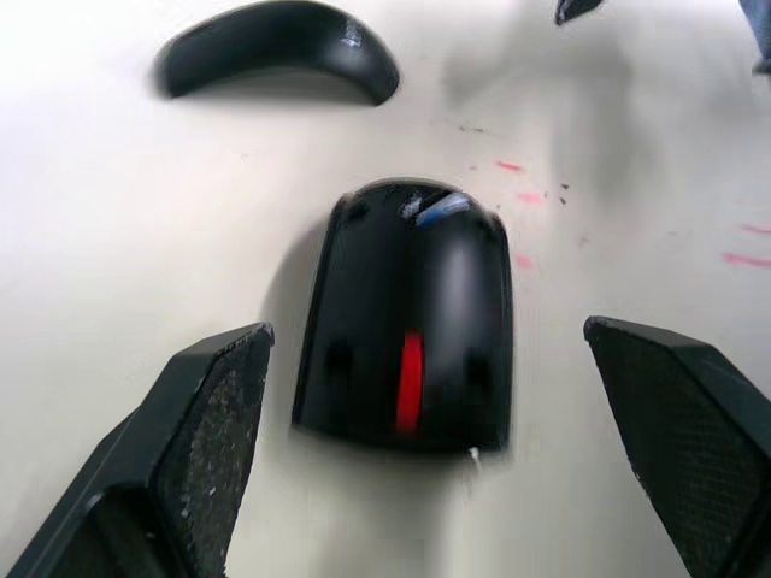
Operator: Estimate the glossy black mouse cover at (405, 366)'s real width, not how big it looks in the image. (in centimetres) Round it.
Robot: 6 centimetres
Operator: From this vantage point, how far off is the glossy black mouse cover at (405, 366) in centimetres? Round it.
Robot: 12 centimetres
